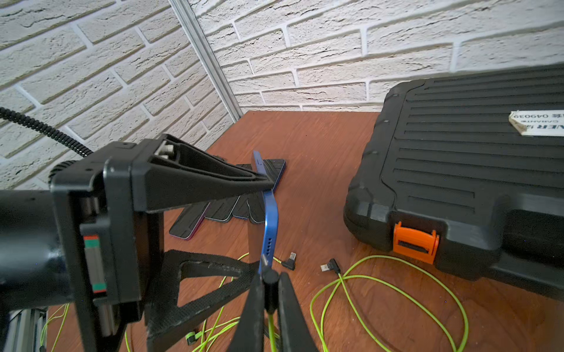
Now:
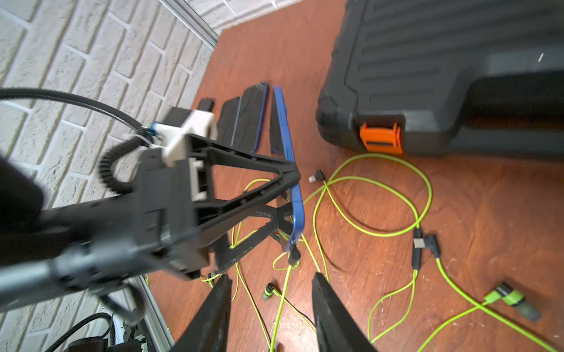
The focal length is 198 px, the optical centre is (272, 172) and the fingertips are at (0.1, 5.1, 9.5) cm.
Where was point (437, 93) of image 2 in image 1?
[479, 212]
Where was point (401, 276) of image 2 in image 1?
out of view
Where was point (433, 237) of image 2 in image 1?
out of view
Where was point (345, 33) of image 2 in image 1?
[377, 141]
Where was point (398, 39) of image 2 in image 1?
[430, 158]
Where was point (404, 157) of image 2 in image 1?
[430, 270]
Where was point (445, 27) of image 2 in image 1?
[474, 161]
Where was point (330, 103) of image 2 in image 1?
[365, 193]
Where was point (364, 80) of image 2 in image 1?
[401, 182]
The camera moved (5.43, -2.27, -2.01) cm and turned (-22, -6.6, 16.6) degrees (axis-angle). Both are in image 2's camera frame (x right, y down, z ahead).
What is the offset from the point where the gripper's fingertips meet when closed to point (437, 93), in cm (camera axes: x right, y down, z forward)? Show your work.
Match in image 1: (479, 212)
Lens distortion: small
With the camera's turn undone = (479, 212) rotated by (22, 6.6, -16.6) degrees = (541, 58)
Parallax in x = 541 - 437 = 104 px
Pixels from centre = 541 - 272 = 269 px
Depth = (focal length * move right - pixels from centre * move ahead) / parallax = (198 * 5.43 - 269 * (-2.01)) / 104 = (1075.14 - (-540.69)) / 104 = 1615.83 / 104 = 15.5 cm
Right of the camera ≈ 13.0 cm
Down from the camera ≈ -5.8 cm
From the fingertips = (right, down, depth) - fingertips = (13.0, -5.8, 15.5) - (0.1, 5.1, 9.5) = (12.9, -10.9, 6.0) cm
Between the fingers? no
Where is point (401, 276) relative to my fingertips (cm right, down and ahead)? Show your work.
Match in image 1: out of view, so can't triangulate
Estimated depth ≈ 19.8 cm
Right of the camera ≈ 12.9 cm
Down from the camera ≈ 9.7 cm
From the fingertips = (right, down, depth) - fingertips = (12.9, 9.7, 19.8) - (0.1, 5.1, 9.5) = (12.8, 4.6, 10.3) cm
Between the fingers? no
